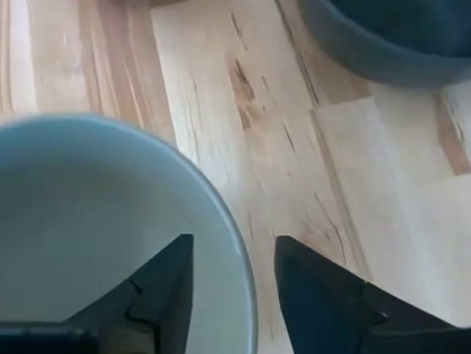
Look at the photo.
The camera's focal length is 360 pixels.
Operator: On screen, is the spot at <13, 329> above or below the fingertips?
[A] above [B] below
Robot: [B] below
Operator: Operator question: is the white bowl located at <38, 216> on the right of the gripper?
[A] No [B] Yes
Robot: [A] No
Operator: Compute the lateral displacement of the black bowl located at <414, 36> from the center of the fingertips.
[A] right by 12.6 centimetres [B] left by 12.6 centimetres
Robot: [A] right by 12.6 centimetres
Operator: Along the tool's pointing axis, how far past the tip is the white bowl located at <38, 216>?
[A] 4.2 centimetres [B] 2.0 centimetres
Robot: [A] 4.2 centimetres
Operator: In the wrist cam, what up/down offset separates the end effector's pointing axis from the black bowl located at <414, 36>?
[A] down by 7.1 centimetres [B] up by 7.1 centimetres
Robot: [B] up by 7.1 centimetres
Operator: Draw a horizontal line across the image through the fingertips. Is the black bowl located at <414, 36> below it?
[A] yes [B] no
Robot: [B] no
